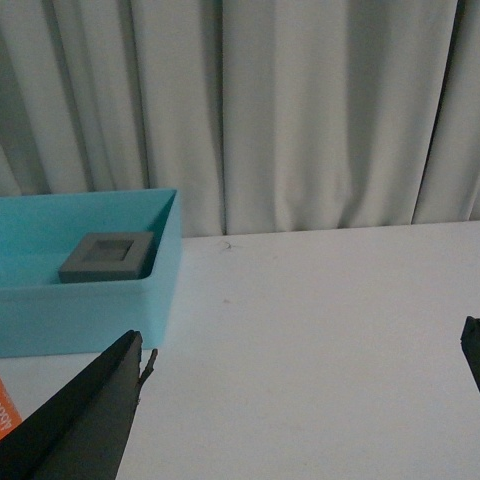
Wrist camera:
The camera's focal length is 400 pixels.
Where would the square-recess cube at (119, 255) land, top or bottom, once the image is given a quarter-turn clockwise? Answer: top
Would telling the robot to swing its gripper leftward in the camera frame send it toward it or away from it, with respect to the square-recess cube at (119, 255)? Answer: toward it
